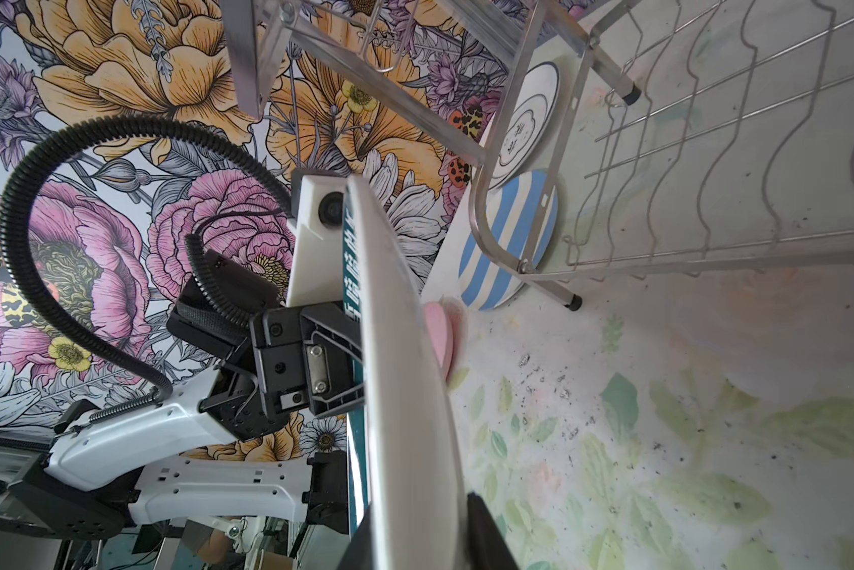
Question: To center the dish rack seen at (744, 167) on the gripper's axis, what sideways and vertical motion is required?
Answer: 23.9 centimetres to the right, 6.8 centimetres up.

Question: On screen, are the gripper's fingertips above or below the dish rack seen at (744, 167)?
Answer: Below.

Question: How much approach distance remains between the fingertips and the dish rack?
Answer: 21.4 centimetres.

